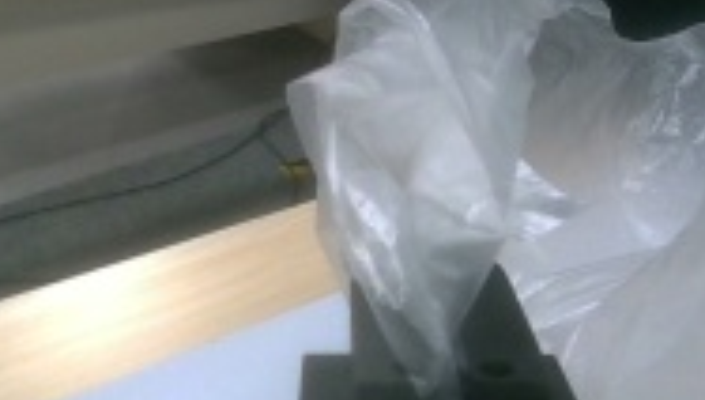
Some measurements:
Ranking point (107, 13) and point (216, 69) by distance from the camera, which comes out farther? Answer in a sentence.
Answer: Point (216, 69) is farther.
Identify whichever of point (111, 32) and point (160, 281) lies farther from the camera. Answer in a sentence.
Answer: That would be point (111, 32).
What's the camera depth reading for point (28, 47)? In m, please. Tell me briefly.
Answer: 1.46 m.
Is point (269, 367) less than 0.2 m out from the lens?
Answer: nope
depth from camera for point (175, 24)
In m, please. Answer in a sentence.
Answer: Point (175, 24) sits about 1.64 m away.
